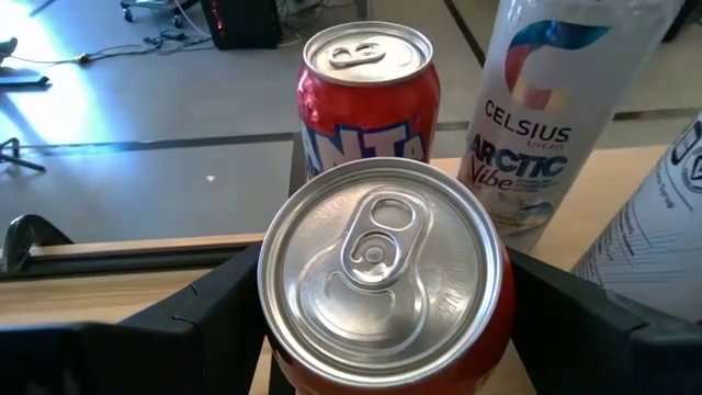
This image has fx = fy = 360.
For the spot at (x=235, y=286) and the spot at (x=276, y=119), which is farther from the camera?
A) the spot at (x=235, y=286)
B) the spot at (x=276, y=119)
B
The red canned beverage @ (x=384, y=263) is how far from the camera?
A) 41 mm
B) 81 mm
C) 58 mm
B
What's the z-distance of the spot at (x=235, y=15) from the camera?
A) 7109 mm
B) 2652 mm
C) 4342 mm
B
Is the spot at (x=295, y=248) at a shallower depth than the spot at (x=274, y=70)?
A) No
B) Yes
B
